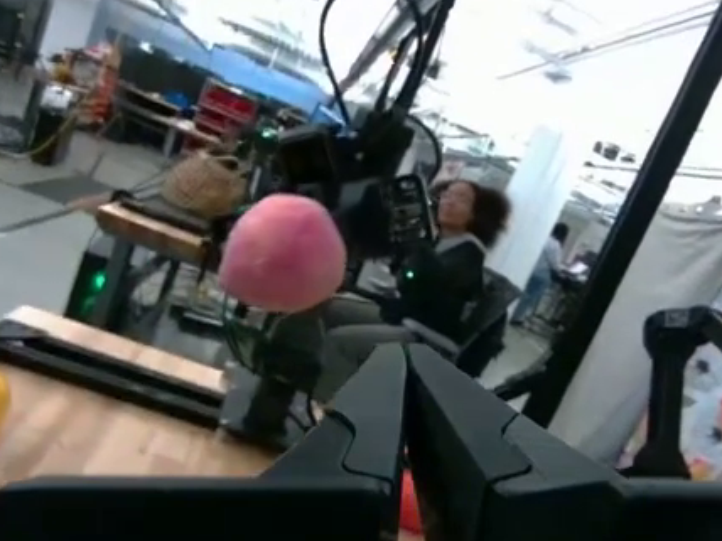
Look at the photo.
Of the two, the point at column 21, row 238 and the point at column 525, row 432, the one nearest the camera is the point at column 525, row 432.
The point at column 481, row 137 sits 5.11 m from the camera.
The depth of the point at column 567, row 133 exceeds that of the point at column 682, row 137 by 4.00 m.
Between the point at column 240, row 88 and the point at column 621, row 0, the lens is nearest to the point at column 621, row 0.
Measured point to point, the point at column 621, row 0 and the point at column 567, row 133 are 1.22 m apart.
